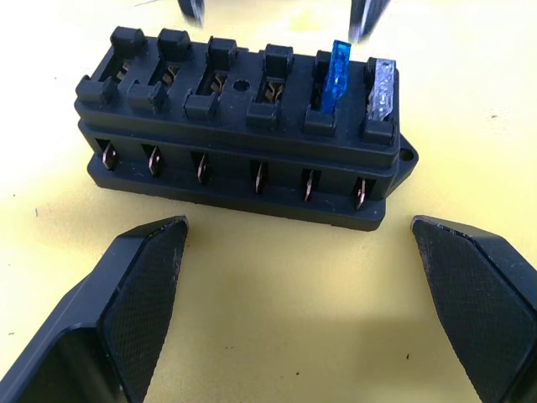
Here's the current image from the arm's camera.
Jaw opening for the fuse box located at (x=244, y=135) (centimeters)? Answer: Roughly 4.7 centimeters.
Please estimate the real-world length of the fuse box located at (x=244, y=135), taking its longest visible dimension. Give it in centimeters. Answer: around 10.2 centimeters
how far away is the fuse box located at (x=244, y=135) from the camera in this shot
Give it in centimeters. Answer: Estimated at 8.4 centimeters.
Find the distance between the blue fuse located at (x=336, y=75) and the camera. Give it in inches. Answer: It's roughly 3.4 inches from the lens.
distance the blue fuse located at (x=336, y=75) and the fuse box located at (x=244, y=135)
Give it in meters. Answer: Estimated: 0.029 meters.
